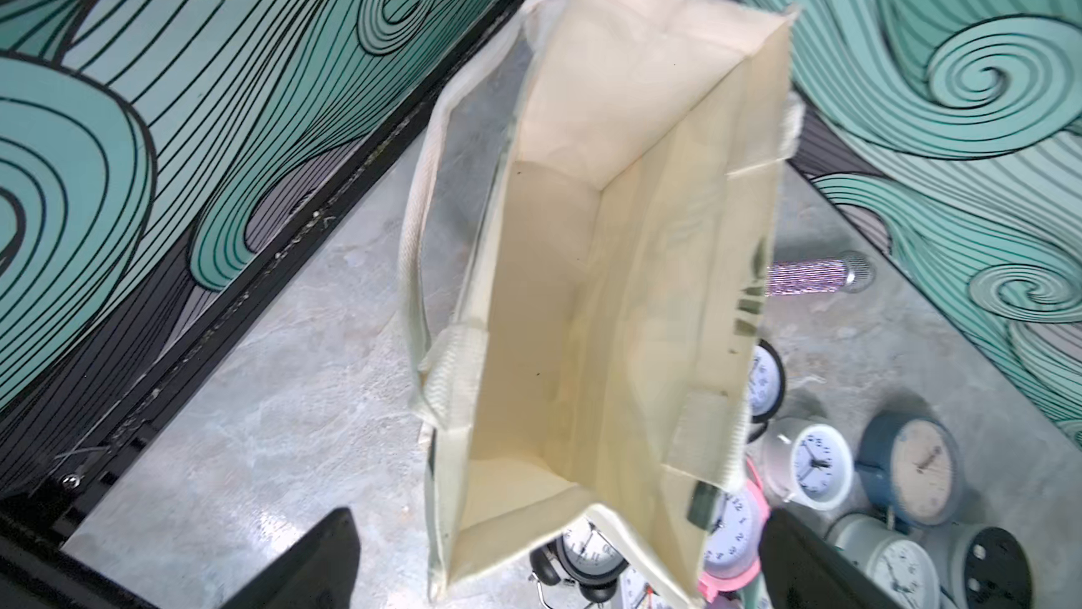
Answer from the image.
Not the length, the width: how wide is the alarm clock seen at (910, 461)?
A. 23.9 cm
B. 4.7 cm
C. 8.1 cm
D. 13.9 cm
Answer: D
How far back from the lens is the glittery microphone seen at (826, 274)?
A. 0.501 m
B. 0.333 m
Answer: A
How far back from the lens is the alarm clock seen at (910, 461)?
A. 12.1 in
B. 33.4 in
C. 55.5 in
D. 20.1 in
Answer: D
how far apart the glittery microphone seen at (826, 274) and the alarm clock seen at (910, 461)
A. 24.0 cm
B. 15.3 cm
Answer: A
